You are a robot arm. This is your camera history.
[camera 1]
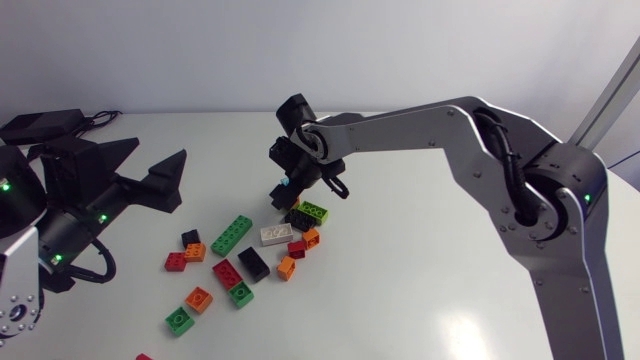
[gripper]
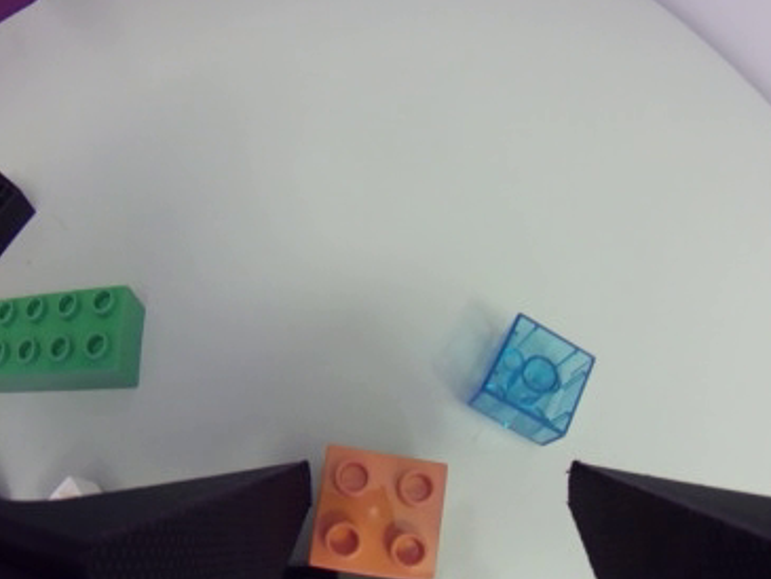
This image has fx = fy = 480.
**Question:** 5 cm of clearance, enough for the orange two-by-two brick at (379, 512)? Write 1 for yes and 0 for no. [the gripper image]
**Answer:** 1

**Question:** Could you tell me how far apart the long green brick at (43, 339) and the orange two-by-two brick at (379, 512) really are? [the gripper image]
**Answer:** 13.2 cm

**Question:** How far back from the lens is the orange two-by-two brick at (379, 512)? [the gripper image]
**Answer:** 11.2 cm

